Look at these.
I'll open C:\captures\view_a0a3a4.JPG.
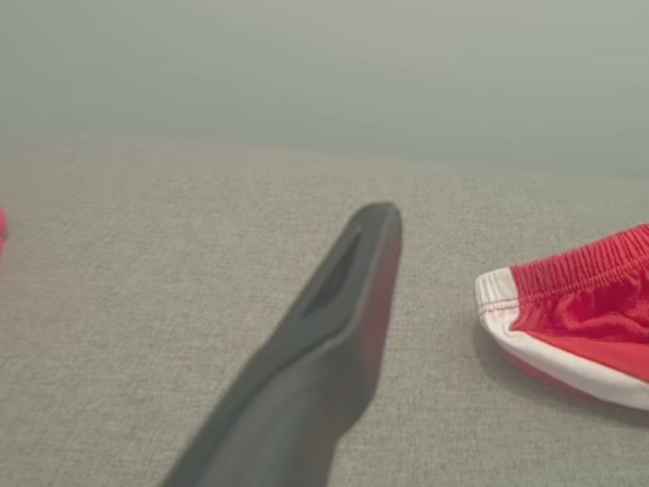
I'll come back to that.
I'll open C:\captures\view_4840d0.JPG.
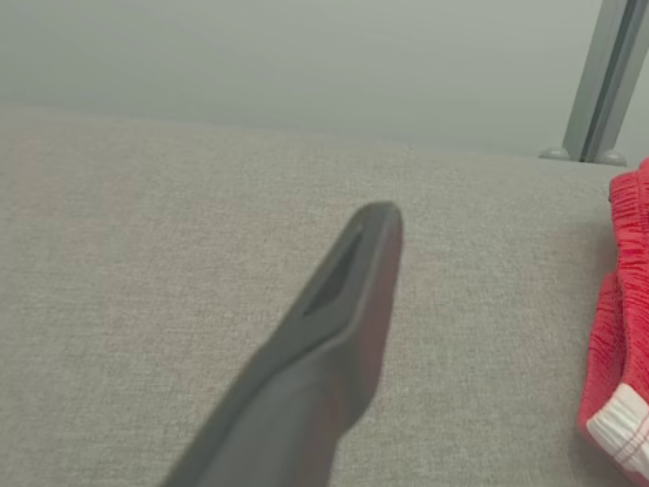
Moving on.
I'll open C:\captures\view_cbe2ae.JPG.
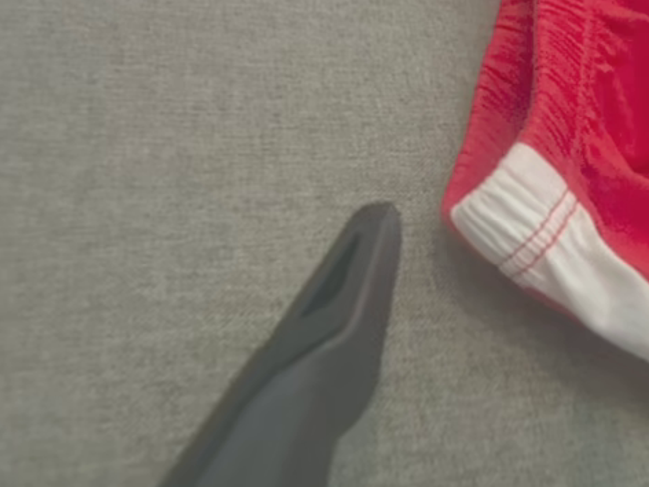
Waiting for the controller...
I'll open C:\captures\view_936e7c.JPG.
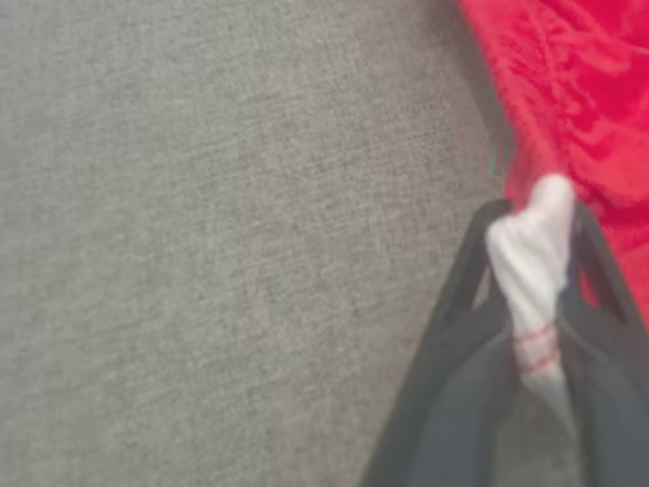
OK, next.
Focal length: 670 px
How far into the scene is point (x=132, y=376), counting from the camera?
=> 5.5 inches
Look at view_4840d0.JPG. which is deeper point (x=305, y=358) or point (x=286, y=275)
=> point (x=286, y=275)
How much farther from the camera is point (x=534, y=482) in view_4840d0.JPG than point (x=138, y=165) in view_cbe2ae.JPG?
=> 2.8 inches
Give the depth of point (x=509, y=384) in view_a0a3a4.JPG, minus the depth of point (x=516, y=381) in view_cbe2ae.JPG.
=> 5.3 inches
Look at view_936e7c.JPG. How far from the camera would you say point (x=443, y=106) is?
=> 5.8 inches
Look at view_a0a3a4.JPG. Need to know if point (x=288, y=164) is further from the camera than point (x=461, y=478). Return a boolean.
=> true
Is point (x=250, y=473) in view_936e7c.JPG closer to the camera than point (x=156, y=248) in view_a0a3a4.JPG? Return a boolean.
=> true
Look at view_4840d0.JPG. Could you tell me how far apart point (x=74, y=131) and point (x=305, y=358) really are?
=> 14.7 inches
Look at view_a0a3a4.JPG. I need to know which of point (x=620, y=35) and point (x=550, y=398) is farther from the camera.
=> point (x=620, y=35)
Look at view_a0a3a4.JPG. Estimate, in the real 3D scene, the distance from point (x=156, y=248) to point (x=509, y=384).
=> 7.2 inches
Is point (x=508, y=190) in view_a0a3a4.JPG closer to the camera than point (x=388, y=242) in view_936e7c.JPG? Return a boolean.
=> false
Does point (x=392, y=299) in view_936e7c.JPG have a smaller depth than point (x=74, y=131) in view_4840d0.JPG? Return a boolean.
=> true
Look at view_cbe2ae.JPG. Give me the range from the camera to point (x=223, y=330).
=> 5.5 inches
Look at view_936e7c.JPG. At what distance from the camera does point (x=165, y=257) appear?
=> 5.8 inches
